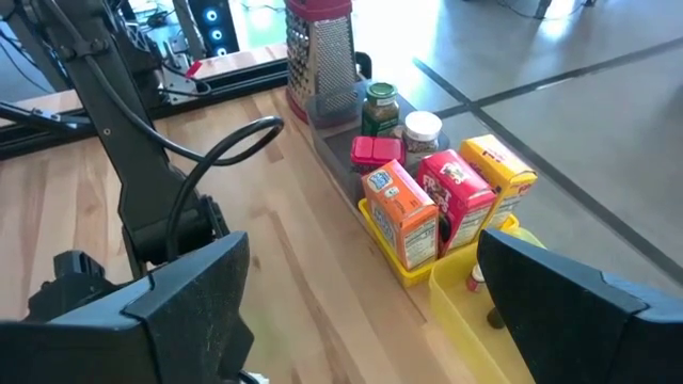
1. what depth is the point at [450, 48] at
~2.57 m
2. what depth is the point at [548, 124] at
~1.93 m
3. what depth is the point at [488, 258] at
~0.10 m
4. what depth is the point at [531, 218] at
~1.50 m
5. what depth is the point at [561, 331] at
~0.07 m
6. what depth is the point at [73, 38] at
~0.25 m
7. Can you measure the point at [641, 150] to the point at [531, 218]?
~0.83 m
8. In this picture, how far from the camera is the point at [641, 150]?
~1.77 m
